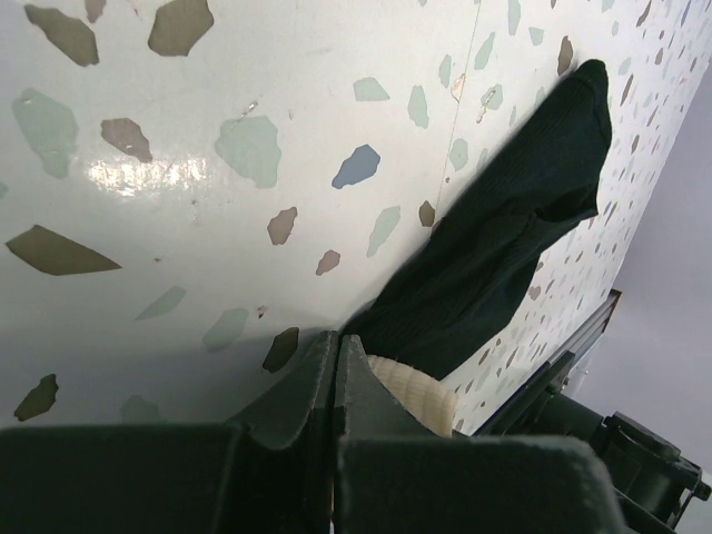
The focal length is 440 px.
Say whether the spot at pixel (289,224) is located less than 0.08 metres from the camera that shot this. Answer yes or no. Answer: No.
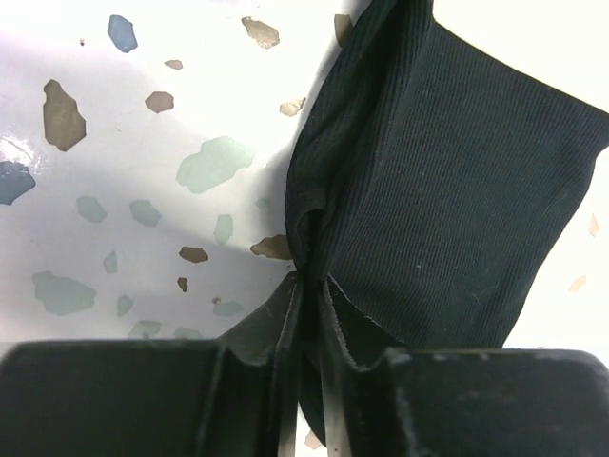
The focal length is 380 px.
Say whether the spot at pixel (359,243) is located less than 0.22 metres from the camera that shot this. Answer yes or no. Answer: Yes.
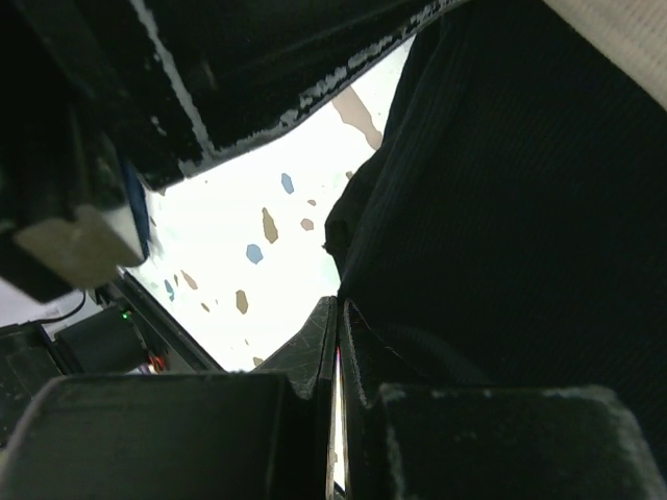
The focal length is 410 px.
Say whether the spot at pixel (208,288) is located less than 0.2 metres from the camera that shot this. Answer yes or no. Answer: No.
